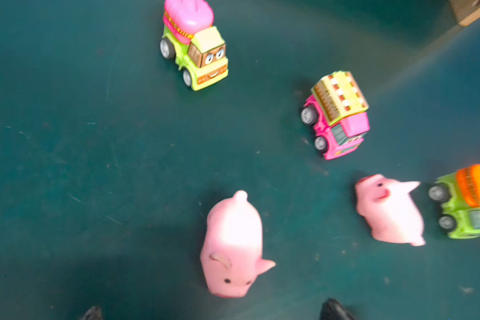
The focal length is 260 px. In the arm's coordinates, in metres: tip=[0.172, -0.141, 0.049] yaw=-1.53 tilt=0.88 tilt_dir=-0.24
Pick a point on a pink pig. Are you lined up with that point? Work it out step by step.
Pink pig: at (232, 259)
Going straight down, the gripper lands at: (178, 305)
Offset right in the image ≈ 0.018 m
Offset up in the image ≈ 0.019 m
Image right, in the arm's axes = (cos(yaw), sin(yaw)) = (cos(-1.53), sin(-1.53)) = (0.041, -0.999)
Image up, in the arm's axes = (-sin(yaw), cos(yaw)) = (0.999, 0.041)
Move = offset right * image right + offset up * image up = 0.018 * (0.041, -0.999) + 0.019 * (0.999, 0.041) = (0.020, -0.017) m
Goal = tip + move = (0.172, -0.141) + (0.020, -0.017) = (0.192, -0.158) m
Length of the move = sqrt(0.020^2 + (-0.017)^2) = 0.026 m
Lined up (within 0.02 m)? 0.026 >= 0.02, so no
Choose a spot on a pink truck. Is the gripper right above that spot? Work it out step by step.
Pink truck: at (336, 106)
Going straight down, the gripper lands at: (178, 305)
Offset right in the image ≈ 0.094 m
Offset up in the image ≈ 0.108 m
Image right, in the arm's axes = (cos(yaw), sin(yaw)) = (cos(-1.53), sin(-1.53)) = (0.041, -0.999)
Image up, in the arm's axes = (-sin(yaw), cos(yaw)) = (0.999, 0.041)
Move = offset right * image right + offset up * image up = 0.094 * (0.041, -0.999) + 0.108 * (0.999, 0.041) = (0.112, -0.089) m
Goal = tip + move = (0.172, -0.141) + (0.112, -0.089) = (0.284, -0.230) m
Length of the move = sqrt(0.112^2 + (-0.089)^2) = 0.143 m
Lined up (within 0.02 m)? 0.143 >= 0.02, so no
